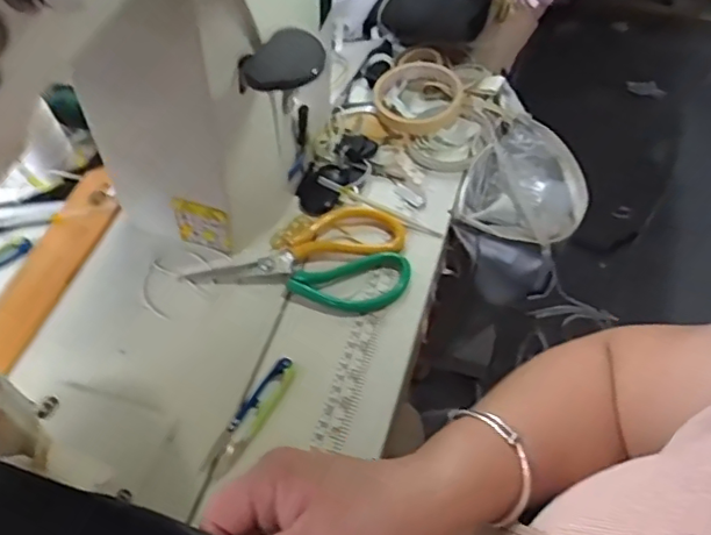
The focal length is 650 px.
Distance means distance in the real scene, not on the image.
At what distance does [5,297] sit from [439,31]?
493mm

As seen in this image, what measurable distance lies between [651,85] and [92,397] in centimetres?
160.1

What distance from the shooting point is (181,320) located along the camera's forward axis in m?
0.529

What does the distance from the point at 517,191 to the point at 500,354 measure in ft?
2.464

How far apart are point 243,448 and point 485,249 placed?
0.978 ft

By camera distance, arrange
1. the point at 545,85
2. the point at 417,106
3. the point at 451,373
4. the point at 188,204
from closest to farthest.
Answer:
the point at 188,204
the point at 417,106
the point at 451,373
the point at 545,85

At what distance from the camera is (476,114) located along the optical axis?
0.649 metres

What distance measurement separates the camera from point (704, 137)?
1.625m

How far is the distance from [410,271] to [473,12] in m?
0.275

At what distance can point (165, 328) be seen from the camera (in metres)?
0.523

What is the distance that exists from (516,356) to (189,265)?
2.988 feet

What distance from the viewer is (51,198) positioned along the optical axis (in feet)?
2.104

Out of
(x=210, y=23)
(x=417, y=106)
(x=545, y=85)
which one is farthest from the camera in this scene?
(x=545, y=85)

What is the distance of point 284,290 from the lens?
548 mm

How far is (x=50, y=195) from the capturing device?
0.643 m

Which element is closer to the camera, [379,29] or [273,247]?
[273,247]

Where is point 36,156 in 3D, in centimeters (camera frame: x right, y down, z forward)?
(-30.6, -10.7, 62.0)

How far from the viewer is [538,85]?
1641 millimetres

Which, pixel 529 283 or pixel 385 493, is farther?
pixel 529 283

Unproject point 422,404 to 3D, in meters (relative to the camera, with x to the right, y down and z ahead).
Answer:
(0.124, 0.254, 1.200)

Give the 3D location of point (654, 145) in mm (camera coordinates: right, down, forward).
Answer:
(739, -300, 1594)

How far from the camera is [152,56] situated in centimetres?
41.7

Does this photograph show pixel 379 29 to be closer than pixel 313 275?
No
